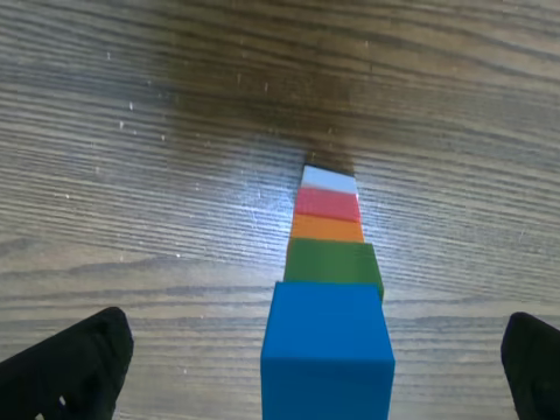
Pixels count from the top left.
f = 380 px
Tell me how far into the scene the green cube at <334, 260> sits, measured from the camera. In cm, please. 11.1 centimetres
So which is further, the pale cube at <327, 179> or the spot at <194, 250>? the spot at <194, 250>
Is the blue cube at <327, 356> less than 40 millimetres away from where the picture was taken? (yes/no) no
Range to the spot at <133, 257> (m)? 0.220 metres
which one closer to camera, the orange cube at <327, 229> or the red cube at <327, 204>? the orange cube
